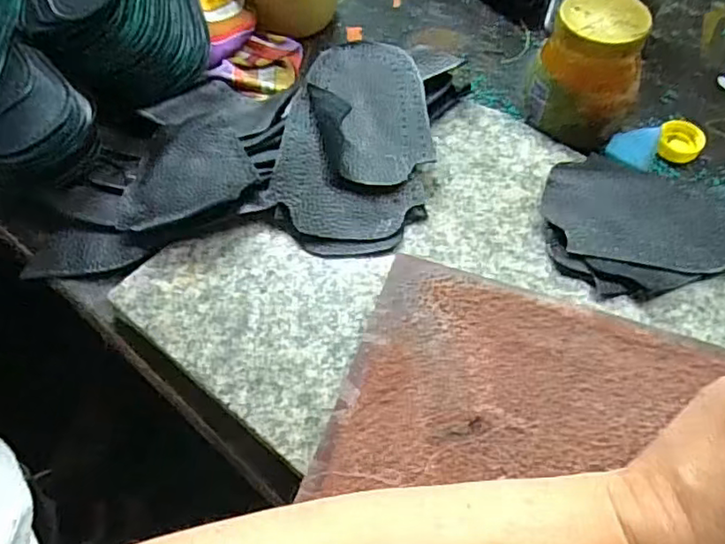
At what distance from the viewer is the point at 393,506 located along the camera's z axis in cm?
23.2

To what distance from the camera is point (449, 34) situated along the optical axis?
509 mm

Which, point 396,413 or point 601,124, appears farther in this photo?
point 601,124

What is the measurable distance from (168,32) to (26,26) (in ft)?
0.287

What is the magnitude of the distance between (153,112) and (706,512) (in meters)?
0.395

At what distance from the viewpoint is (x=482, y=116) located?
0.430 meters

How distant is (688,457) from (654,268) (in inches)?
6.29

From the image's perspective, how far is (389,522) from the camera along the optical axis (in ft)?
0.735

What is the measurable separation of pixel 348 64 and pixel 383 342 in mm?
206

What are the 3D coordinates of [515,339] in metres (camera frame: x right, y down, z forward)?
(0.078, 0.034, 0.313)

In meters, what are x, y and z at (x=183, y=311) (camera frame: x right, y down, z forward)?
(-0.101, 0.022, 0.346)

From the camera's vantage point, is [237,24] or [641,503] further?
[237,24]

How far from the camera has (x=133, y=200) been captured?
38.7cm

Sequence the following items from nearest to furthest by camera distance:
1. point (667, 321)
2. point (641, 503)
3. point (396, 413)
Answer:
point (641, 503), point (396, 413), point (667, 321)

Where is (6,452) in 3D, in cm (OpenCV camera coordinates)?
(-25.9, 13.1, 44.6)

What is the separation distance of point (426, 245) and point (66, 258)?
8.88 inches

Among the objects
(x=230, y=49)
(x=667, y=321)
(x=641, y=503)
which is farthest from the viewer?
(x=230, y=49)

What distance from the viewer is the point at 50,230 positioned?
1.315 feet

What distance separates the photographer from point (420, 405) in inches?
11.54

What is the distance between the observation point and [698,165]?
16.94 inches

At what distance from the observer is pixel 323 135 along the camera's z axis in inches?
14.97

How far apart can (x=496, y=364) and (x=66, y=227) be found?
0.940 ft

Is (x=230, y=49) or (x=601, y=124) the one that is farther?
(x=230, y=49)
